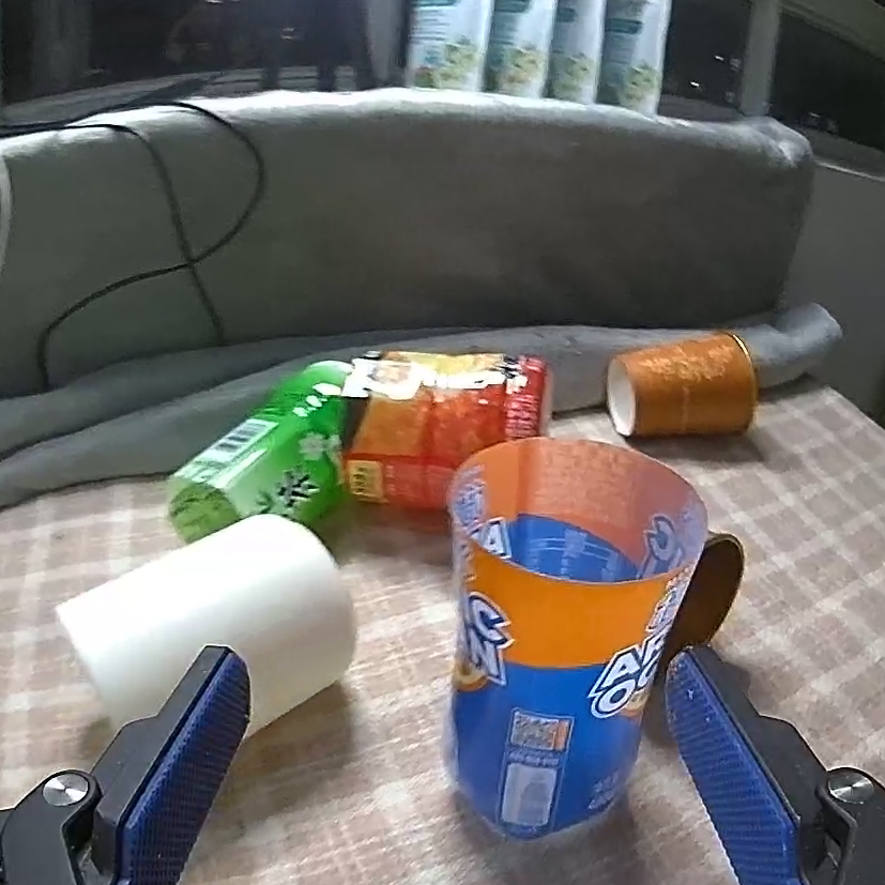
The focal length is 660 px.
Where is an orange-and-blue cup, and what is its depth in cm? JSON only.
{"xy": [568, 636], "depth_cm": 14.3}
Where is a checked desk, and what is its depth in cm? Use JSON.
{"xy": [847, 539], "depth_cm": 34.5}
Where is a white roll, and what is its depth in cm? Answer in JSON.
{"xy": [215, 614], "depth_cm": 19.6}
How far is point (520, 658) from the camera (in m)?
0.152
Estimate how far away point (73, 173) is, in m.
0.283
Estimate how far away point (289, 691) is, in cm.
21.5
